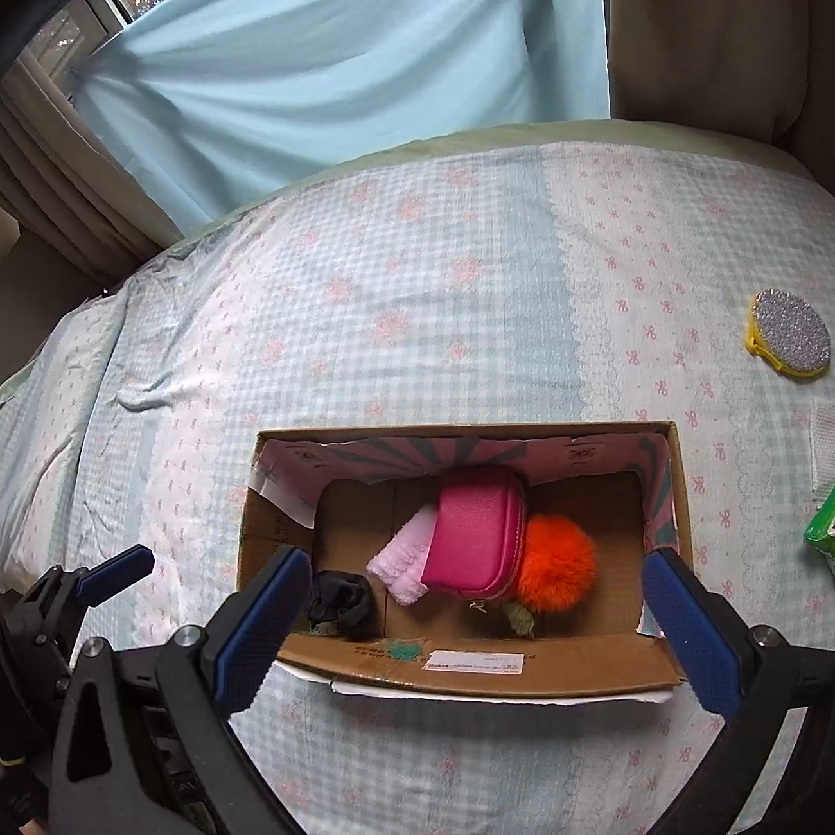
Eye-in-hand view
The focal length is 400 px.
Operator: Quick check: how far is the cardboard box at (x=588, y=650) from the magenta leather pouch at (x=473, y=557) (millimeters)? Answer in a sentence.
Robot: The 3D distance between the cardboard box at (x=588, y=650) and the magenta leather pouch at (x=473, y=557) comes to 108 millimeters.
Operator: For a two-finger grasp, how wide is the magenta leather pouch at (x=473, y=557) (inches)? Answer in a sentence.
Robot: The magenta leather pouch at (x=473, y=557) is roughly 2.5 inches across.
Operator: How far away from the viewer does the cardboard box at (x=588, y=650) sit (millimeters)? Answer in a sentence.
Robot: The cardboard box at (x=588, y=650) appears at a camera distance of 244 millimeters.
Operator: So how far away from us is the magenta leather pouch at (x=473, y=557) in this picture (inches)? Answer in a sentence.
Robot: From the lens, the magenta leather pouch at (x=473, y=557) is about 10.3 inches away.
